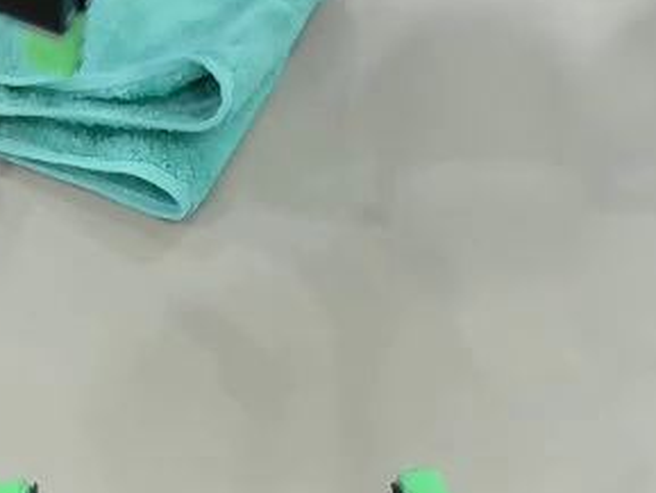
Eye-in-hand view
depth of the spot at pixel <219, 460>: 12.7 inches
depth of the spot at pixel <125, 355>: 13.3 inches
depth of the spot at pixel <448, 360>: 14.1 inches
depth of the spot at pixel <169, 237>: 14.5 inches
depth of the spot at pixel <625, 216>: 16.3 inches
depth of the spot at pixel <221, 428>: 12.9 inches
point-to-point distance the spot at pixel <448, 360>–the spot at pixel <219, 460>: 4.3 inches
